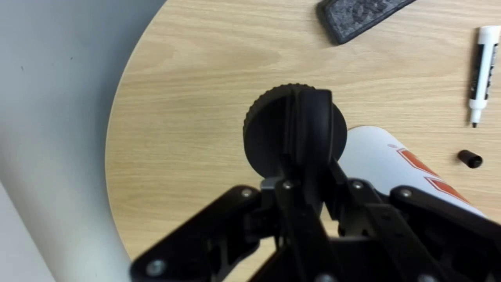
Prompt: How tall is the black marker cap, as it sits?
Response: 3.2 cm

